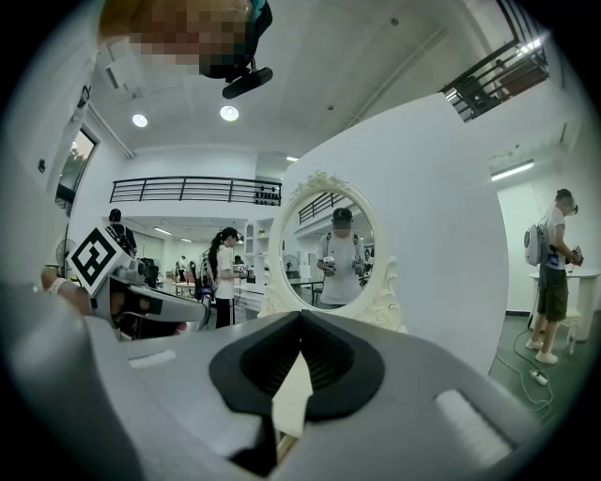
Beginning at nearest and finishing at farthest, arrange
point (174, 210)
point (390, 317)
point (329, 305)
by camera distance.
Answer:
point (390, 317)
point (329, 305)
point (174, 210)

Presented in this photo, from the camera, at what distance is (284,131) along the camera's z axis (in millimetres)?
4180

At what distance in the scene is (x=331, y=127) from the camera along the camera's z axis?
13.846ft

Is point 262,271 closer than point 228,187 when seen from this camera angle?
Yes

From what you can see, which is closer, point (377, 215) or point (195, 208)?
point (377, 215)

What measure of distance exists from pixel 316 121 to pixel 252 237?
14.775ft

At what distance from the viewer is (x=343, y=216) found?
627 millimetres

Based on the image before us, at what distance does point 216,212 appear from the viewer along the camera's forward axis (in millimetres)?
3789

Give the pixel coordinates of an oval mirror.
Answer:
(340, 248)

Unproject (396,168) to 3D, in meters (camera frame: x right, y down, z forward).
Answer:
(0.564, -0.416, 0.671)

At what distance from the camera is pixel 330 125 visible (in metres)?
4.152

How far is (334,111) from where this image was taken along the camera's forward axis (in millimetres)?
3541

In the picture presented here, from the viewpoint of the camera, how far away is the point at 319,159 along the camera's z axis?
1.595 meters

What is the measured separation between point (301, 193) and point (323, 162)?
1.083 metres

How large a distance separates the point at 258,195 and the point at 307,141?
2844 mm

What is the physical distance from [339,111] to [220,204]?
4.773m

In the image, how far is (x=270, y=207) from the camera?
13.445 ft

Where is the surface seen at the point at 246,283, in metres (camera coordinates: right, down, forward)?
(-0.938, 0.763, 2.426)
